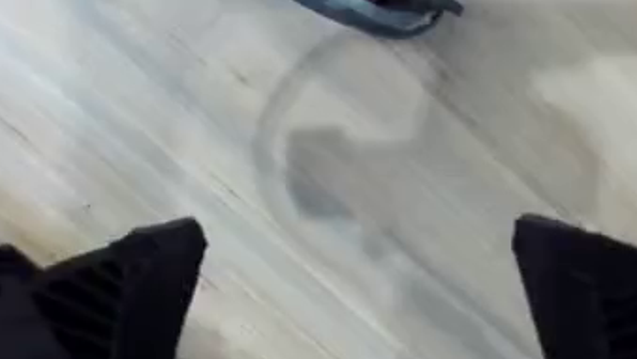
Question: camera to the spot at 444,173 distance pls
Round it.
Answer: About 45 cm

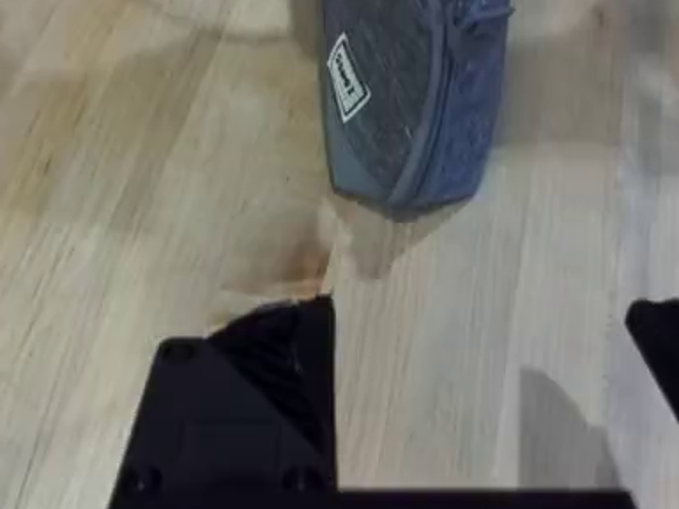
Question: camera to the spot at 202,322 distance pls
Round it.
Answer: About 29 cm

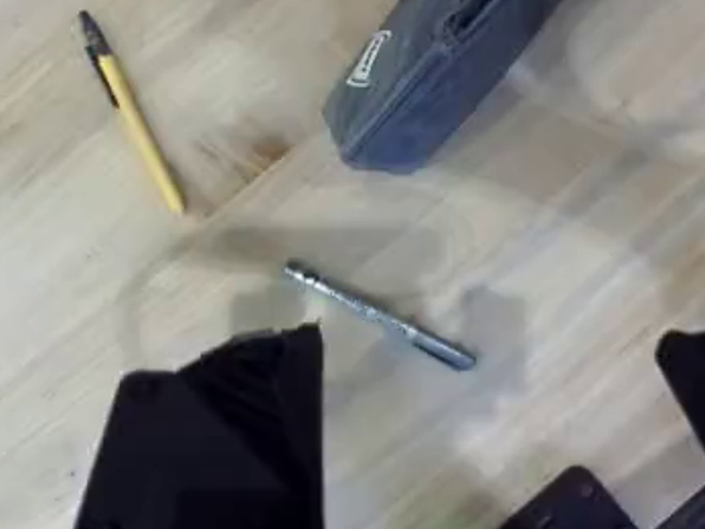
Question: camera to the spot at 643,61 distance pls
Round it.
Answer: About 52 cm

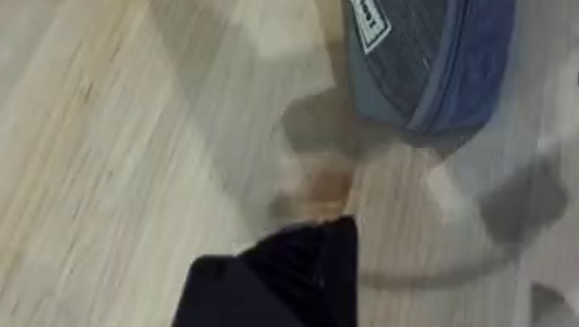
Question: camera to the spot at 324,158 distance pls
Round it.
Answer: About 31 cm

